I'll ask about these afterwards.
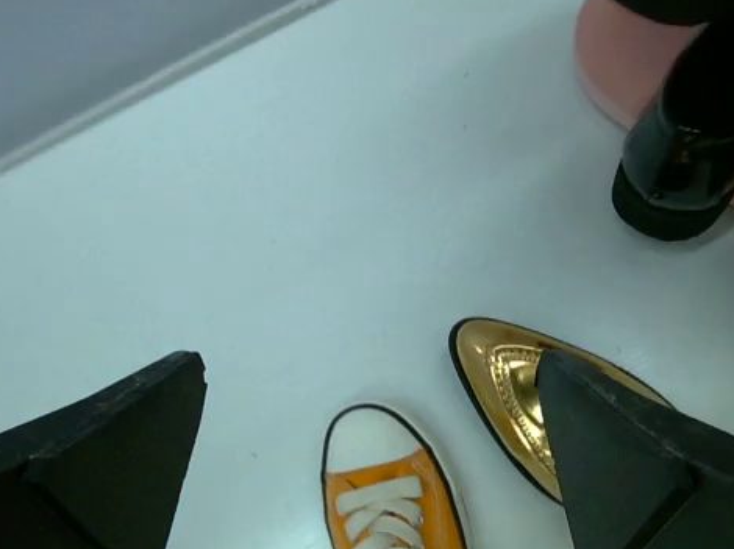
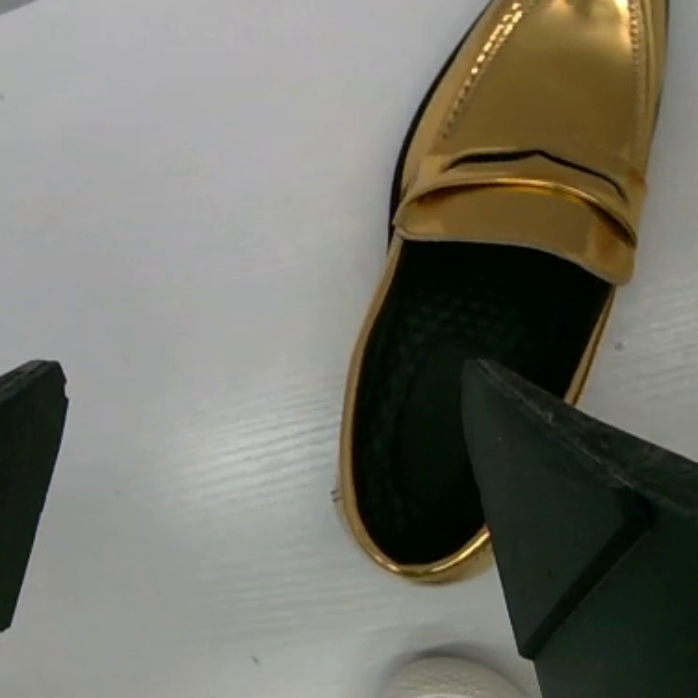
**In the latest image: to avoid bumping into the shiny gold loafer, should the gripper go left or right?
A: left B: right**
A

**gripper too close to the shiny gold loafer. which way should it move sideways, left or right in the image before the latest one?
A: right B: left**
B

